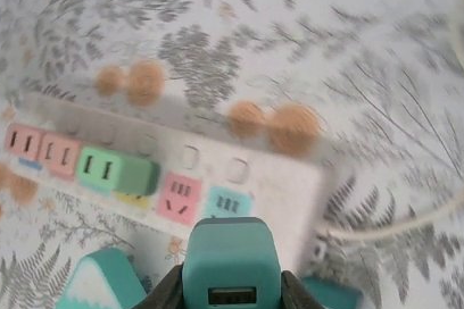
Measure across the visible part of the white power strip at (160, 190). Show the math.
Actual size ≈ 7.6 cm
Opposite edges: (149, 227), (179, 131)
Size in pixels = sqrt((179 - 149)^2 + (227 - 131)^2) = 101 px
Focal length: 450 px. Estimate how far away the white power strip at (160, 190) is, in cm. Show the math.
Depth = focal length * actual size / size in pixels = 450 * 7.6 / 101 = 33.9 cm
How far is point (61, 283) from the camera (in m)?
0.430
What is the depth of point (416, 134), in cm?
28.7
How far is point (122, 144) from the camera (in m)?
0.359
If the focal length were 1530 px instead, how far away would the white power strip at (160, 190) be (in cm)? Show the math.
Depth = focal length * actual size / size in pixels = 1530 * 7.6 / 101 = 115.1 cm
